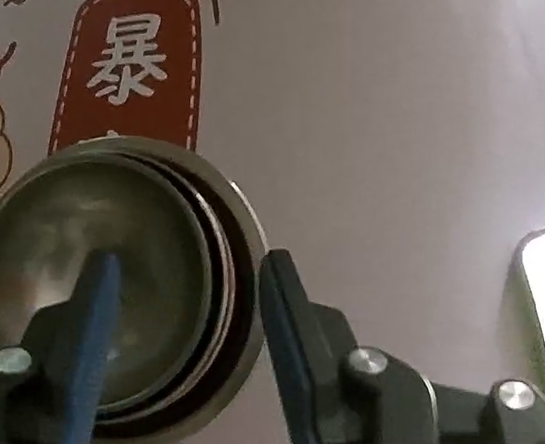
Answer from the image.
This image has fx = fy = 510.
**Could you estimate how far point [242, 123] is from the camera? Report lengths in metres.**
0.292 m.

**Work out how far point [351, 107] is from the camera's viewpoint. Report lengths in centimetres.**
29.0 cm.

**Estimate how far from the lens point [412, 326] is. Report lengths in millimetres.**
256 mm.

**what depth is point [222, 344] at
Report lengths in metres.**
0.200 m.

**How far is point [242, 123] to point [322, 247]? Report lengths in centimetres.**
8.6 cm.

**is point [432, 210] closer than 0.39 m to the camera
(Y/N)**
Y.

